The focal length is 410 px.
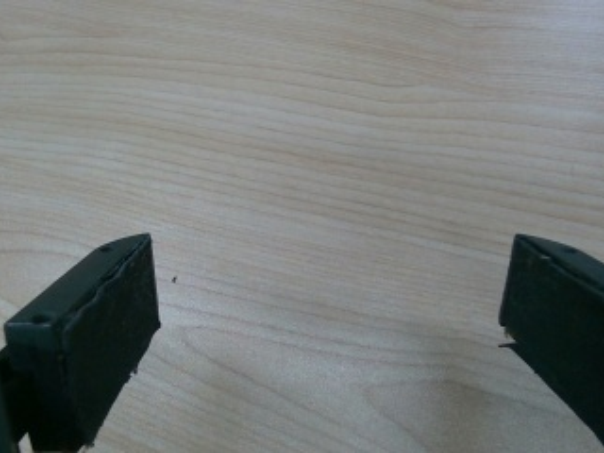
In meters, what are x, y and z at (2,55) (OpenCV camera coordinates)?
(-0.157, -0.090, 0.209)

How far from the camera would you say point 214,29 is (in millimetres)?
210

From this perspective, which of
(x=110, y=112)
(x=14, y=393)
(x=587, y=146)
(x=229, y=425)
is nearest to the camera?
(x=14, y=393)

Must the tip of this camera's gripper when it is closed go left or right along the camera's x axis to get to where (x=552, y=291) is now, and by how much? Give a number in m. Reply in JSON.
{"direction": "right", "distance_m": 0.042}

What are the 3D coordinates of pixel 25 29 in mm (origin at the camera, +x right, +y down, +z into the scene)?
(-153, -109, 222)

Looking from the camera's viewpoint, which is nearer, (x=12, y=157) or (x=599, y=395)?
(x=599, y=395)

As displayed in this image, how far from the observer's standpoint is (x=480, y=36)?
19.5cm

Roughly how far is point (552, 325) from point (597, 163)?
10.5 cm

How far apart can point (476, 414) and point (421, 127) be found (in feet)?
0.349

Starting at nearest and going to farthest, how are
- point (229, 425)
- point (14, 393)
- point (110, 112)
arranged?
point (14, 393)
point (229, 425)
point (110, 112)

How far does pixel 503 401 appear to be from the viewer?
0.374 feet

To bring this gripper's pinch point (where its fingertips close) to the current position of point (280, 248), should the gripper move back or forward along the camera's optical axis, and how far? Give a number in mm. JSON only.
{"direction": "forward", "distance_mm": 29}

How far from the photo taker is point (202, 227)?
14.8cm

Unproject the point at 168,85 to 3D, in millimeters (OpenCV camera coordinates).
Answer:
(-62, -65, 189)

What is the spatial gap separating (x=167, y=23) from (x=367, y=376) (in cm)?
20.1

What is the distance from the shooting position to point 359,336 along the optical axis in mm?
125

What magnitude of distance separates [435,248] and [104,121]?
148mm

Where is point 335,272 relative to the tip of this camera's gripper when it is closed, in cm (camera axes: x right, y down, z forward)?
(0.5, 0.9, 2.4)

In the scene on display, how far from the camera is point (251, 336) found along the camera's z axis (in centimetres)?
12.7

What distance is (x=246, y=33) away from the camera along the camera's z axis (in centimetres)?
20.7

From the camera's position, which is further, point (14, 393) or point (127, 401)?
point (127, 401)

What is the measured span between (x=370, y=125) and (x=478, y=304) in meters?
0.082

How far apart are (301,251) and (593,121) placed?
0.421 feet

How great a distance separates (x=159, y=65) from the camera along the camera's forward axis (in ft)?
0.648

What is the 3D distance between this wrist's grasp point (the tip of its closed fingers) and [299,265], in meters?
0.027

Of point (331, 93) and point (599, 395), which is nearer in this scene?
point (599, 395)

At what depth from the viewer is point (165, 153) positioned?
16.7 cm
